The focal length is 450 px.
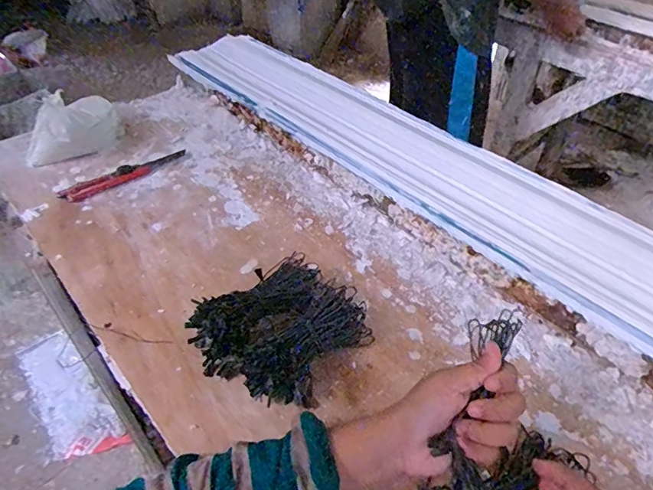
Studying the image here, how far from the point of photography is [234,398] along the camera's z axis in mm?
454

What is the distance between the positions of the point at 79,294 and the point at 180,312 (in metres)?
0.126

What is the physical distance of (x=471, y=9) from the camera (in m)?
1.059

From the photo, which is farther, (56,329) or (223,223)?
(56,329)

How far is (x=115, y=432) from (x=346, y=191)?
967 mm

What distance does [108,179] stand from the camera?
2.270 feet

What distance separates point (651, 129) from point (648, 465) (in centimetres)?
216.9

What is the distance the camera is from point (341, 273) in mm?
584

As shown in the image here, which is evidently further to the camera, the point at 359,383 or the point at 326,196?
the point at 326,196

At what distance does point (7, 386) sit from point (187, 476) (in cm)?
124.5

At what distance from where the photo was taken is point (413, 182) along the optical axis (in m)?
0.649

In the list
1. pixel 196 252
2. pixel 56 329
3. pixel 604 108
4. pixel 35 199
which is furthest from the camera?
pixel 604 108

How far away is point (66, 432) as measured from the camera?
1.213 m

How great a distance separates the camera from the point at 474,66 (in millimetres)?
1134

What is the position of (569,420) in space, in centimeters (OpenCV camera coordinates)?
(24.3, 17.6, 45.3)

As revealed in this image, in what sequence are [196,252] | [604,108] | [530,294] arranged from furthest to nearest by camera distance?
[604,108] → [196,252] → [530,294]

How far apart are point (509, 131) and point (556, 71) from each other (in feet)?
0.752

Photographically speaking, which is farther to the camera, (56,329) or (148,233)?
(56,329)

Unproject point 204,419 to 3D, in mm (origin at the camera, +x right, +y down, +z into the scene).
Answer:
(-118, 170, 441)

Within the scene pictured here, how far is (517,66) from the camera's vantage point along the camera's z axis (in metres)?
1.383

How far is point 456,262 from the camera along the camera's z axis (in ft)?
1.955

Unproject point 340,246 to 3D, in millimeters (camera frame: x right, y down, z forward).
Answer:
(19, 3, 622)

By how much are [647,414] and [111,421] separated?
121.4 centimetres
